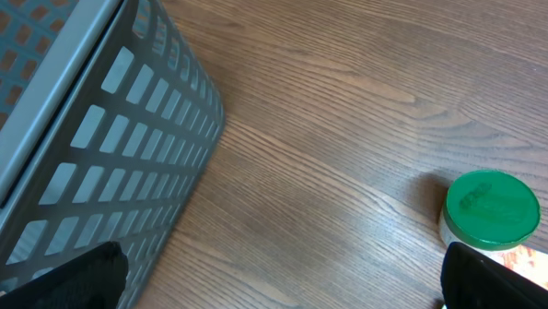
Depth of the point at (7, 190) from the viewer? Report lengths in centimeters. Around 13.4 cm.
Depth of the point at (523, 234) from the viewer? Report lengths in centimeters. Around 23.7 cm.
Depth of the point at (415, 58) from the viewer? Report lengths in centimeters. Around 36.9 cm.
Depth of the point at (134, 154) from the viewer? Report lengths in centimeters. Around 21.8 cm.
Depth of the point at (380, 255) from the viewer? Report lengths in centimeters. Around 34.3 cm.
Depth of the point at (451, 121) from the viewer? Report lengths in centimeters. Around 35.0 cm.
